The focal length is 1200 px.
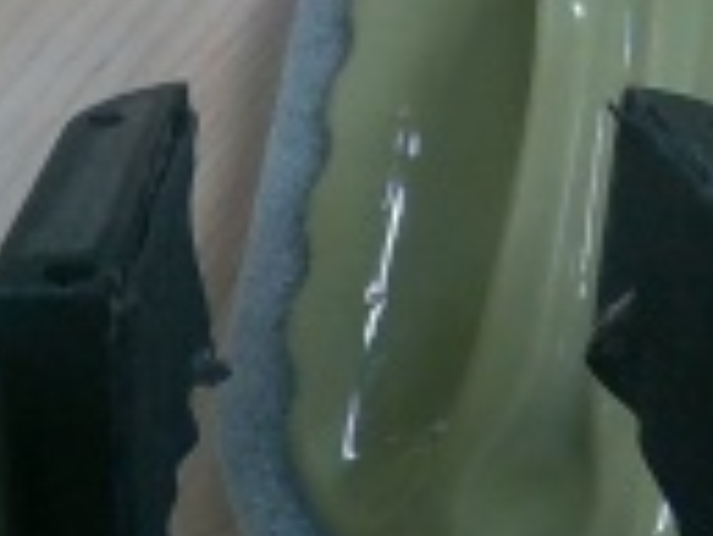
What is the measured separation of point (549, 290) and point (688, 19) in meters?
0.038

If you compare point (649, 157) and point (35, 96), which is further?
point (35, 96)

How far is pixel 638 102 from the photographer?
106mm

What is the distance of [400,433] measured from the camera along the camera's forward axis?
0.158 metres

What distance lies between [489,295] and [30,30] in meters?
0.097

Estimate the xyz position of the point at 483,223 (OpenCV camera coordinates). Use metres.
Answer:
(0.017, -0.006, 0.160)

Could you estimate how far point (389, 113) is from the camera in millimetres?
171

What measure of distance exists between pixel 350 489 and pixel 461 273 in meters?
0.032

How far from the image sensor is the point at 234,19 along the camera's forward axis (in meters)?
0.203

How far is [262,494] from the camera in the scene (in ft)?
0.563

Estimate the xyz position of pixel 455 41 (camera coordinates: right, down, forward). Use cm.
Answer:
(1.4, -3.2, 17.0)

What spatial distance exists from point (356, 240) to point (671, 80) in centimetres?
4.7

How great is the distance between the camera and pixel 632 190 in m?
0.103

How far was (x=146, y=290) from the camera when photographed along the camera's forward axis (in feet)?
0.277

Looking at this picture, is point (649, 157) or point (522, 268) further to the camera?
point (522, 268)

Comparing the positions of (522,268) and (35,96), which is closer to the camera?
(522,268)

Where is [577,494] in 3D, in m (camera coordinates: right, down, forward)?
(0.027, 0.028, 0.153)

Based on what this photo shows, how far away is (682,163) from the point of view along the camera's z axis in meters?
0.094

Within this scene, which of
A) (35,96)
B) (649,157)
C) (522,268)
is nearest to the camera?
(649,157)

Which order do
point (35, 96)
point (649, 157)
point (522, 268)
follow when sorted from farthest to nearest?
1. point (35, 96)
2. point (522, 268)
3. point (649, 157)

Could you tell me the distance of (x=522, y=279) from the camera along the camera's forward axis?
0.490 ft
